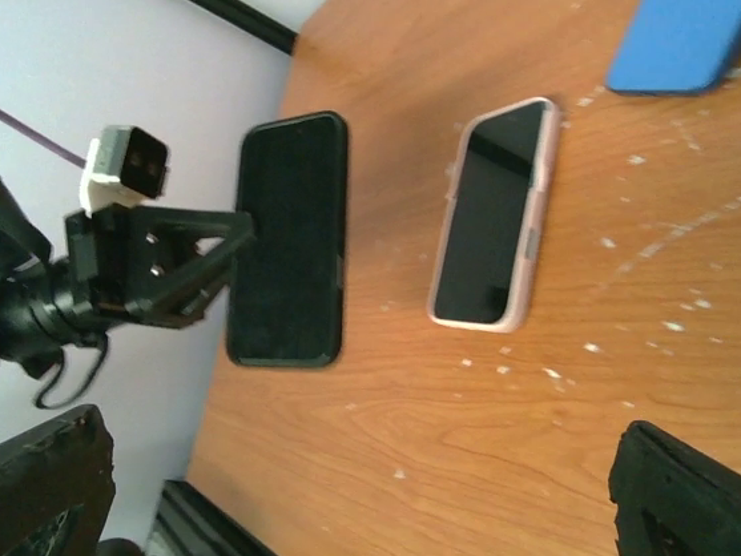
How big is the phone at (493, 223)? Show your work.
Actual size ~ 15.1 cm
Endpoints: (473, 329), (516, 104)
Size in pixels = sqrt((516 - 473)**2 + (329 - 104)**2) = 229 px
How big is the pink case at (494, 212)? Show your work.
Actual size ~ 15.2 cm
Endpoints: (473, 329), (515, 104)
Size in pixels = sqrt((515 - 473)**2 + (329 - 104)**2) = 229 px
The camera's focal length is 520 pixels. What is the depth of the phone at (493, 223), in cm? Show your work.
Distance = focal length * actual size / size in pixels = 520 * 15.1 / 229 = 34.3 cm
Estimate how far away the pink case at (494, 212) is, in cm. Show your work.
Distance = focal length * actual size / size in pixels = 520 * 15.2 / 229 = 34.5 cm
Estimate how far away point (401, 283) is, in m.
0.412
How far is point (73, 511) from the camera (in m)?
0.085
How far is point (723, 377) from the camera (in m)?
0.211
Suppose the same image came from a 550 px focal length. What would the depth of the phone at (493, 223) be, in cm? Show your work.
Distance = focal length * actual size / size in pixels = 550 * 15.1 / 229 = 36.3 cm
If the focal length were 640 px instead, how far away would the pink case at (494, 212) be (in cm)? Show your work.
Distance = focal length * actual size / size in pixels = 640 * 15.2 / 229 = 42.5 cm
